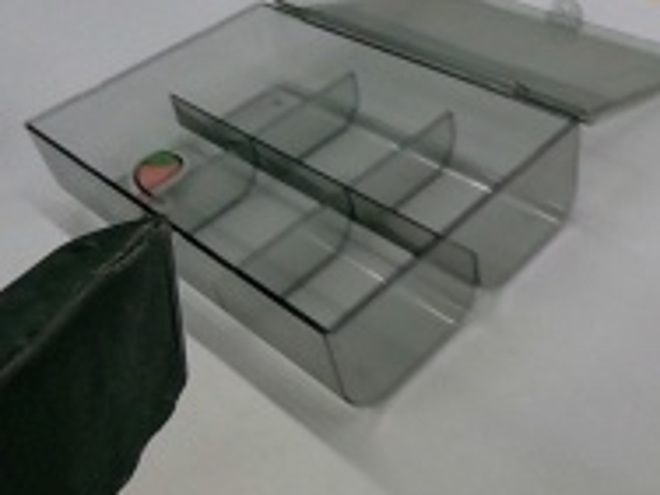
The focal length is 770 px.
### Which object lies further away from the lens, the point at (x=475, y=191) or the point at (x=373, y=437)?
the point at (x=475, y=191)

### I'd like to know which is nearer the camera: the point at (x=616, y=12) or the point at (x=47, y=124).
The point at (x=47, y=124), I think.

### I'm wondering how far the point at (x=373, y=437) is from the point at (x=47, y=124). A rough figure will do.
The distance is about 19 centimetres.

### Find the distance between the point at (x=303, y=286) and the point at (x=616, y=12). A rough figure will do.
About 25 centimetres.

